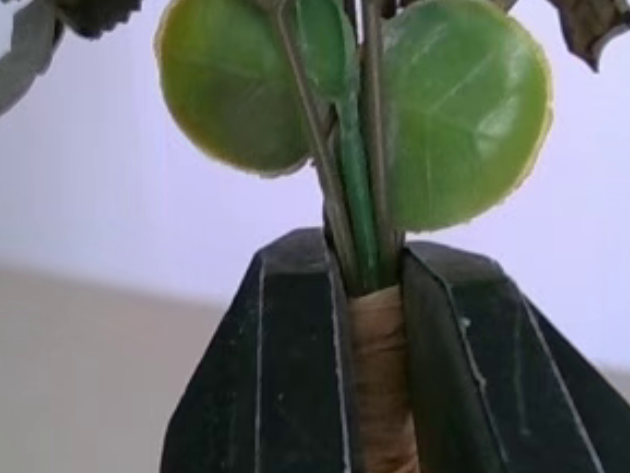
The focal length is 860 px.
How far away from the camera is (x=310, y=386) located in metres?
0.068

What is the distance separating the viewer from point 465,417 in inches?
2.67

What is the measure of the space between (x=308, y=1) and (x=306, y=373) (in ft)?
0.152

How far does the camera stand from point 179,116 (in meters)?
0.103

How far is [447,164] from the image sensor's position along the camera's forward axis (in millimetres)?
99

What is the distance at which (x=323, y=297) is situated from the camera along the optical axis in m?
0.081

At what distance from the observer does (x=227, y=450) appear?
0.065 metres

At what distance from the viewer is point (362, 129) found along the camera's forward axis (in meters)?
0.098

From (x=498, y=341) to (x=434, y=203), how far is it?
30 millimetres

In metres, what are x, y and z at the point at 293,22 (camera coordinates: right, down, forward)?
(-0.002, -0.024, 0.097)

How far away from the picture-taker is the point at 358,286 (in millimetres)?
100

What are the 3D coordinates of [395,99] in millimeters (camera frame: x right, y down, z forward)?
(9, -16, 98)

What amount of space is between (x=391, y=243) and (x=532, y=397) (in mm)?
35

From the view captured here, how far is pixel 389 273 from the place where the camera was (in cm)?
10.0

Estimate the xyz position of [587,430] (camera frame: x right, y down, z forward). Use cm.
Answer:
(2.1, 1.5, 6.6)

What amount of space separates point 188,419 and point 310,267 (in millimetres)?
25
